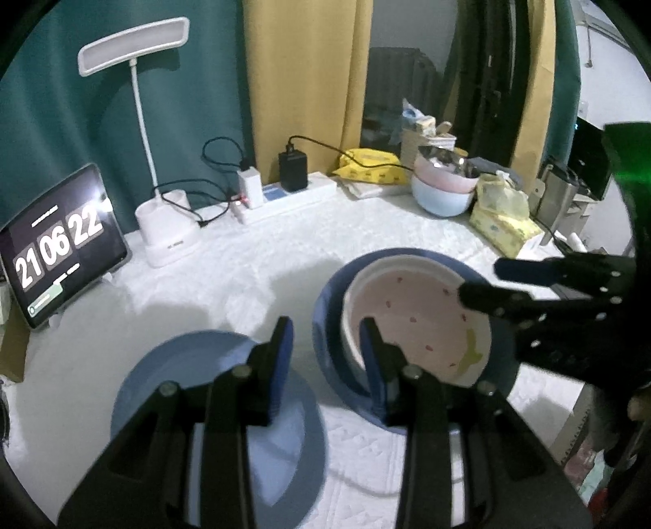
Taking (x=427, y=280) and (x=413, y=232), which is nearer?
(x=427, y=280)

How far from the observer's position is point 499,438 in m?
0.044

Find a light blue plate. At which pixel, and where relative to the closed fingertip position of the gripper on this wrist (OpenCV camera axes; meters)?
(195, 366), offset (-0.119, 0.061, 0.065)

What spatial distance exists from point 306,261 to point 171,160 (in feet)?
0.909

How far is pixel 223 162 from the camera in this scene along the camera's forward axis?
1.287ft

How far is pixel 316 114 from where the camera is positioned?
39.0 cm

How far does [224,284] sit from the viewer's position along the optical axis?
0.299 m

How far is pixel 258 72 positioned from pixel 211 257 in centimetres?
29.6

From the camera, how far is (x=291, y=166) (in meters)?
0.392

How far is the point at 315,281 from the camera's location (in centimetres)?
30.7

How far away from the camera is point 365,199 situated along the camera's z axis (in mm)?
455

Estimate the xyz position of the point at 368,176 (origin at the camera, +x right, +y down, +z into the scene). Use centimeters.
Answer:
(8.3, -16.3, 44.6)

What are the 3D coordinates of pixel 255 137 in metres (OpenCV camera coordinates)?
(-0.117, -0.216, 0.381)

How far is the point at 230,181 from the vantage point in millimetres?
424

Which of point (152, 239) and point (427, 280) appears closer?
point (427, 280)

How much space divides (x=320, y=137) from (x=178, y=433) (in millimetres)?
478

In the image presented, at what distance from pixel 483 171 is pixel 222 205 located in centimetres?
49.9

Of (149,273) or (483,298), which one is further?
(149,273)
